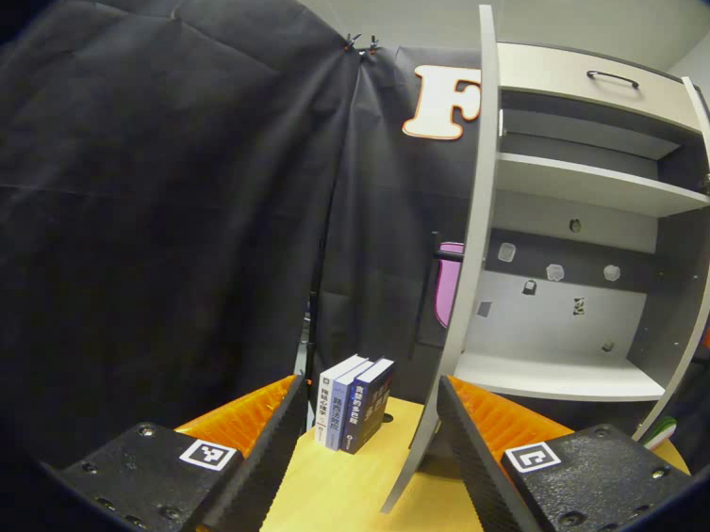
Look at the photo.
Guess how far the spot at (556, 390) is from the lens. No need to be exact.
40 cm.

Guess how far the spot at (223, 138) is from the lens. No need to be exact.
50 cm.

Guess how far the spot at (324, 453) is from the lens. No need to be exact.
59 cm.

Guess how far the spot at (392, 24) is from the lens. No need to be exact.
84 cm.

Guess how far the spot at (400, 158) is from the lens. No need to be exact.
79 cm.

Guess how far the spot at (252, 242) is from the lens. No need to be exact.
64 cm.

